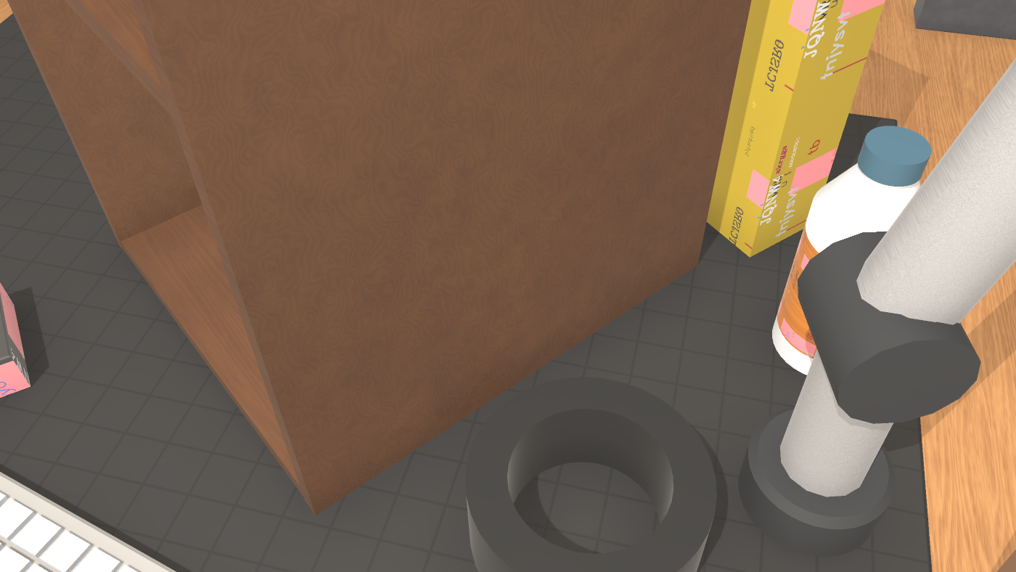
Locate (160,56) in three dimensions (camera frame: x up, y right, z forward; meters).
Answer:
(0.066, -0.100, 0.256)

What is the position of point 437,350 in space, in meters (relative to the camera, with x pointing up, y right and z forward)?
(-0.032, -0.034, 0.434)

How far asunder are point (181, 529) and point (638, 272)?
0.284 meters

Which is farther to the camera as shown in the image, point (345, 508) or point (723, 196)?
point (723, 196)

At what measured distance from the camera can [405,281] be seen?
38.7cm

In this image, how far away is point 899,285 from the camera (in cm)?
32.2

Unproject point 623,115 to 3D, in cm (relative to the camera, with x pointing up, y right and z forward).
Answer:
(8.1, 5.5, 42.0)

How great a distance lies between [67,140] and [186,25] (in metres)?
0.475

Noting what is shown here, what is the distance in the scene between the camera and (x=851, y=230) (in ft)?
1.418

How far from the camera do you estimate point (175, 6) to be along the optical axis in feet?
0.822

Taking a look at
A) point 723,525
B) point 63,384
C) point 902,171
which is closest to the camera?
point 902,171

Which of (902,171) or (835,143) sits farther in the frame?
(835,143)

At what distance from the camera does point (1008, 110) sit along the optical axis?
276 mm

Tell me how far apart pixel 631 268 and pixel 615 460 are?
0.115 metres

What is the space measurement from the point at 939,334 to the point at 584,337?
0.233 m

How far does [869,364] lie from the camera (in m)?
0.326

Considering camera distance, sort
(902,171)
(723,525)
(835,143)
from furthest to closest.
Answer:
(835,143) → (723,525) → (902,171)

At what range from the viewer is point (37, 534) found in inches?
16.69

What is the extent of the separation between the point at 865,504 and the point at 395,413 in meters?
0.226

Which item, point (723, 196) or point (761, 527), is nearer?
point (761, 527)

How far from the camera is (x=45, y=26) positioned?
18.43 inches

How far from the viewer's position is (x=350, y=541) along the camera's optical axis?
1.438 feet

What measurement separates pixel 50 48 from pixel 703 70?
0.346 metres
